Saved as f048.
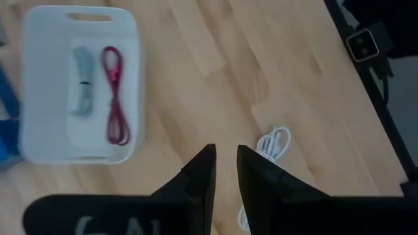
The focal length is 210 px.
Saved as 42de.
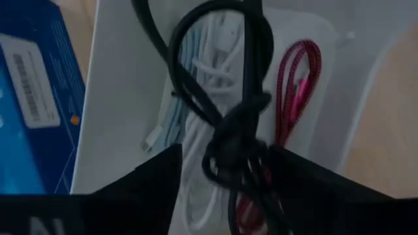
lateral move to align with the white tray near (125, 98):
Left 2.6 inches.
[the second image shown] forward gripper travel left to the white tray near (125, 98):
1.6 inches.
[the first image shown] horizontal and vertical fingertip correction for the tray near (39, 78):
Left 9.2 inches and up 0.5 inches.
